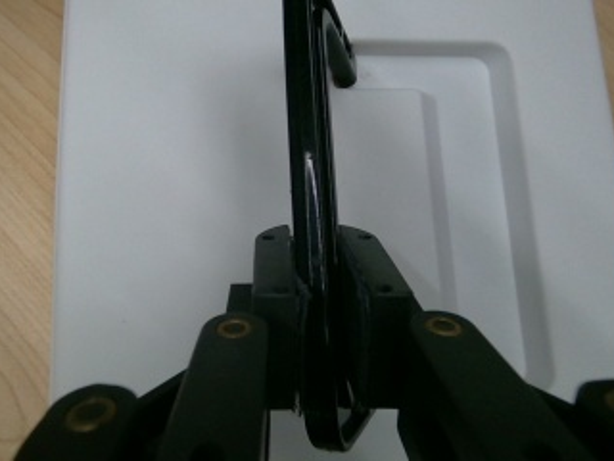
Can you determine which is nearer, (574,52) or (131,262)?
(131,262)

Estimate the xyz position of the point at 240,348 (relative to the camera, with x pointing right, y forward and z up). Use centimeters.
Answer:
(-1.0, 6.2, -1.8)

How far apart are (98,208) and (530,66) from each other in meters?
0.145

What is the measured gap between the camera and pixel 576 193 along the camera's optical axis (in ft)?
0.451

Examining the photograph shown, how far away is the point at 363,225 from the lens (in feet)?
0.424

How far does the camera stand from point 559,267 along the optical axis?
13.3 cm

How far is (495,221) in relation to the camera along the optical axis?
0.453 feet

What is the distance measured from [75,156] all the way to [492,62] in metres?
0.138

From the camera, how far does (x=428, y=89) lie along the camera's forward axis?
14.1 centimetres

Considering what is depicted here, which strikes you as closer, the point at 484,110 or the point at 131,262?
the point at 131,262

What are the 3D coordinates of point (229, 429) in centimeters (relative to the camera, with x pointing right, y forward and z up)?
(-0.9, 4.8, -2.3)

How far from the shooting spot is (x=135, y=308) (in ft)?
0.379

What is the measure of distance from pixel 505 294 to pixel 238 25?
12.0cm

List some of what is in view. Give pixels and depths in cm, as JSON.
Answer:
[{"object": "lid handle", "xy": [309, 125], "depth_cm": 8.0}]

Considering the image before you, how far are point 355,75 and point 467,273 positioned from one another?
0.235ft

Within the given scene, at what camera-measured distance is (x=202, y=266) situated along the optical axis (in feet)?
0.392

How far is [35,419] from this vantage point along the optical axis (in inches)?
4.99
